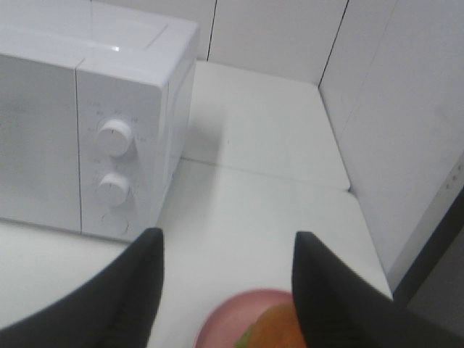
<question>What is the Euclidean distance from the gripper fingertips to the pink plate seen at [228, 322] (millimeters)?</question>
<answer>339 millimetres</answer>
